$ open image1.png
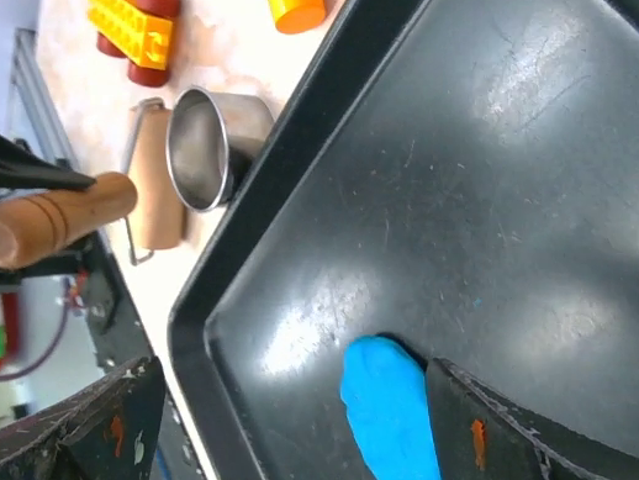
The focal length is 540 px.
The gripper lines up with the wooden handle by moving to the left.
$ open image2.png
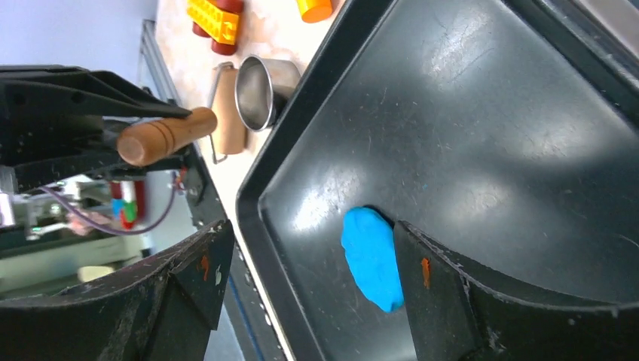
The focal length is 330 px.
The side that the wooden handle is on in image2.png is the left.
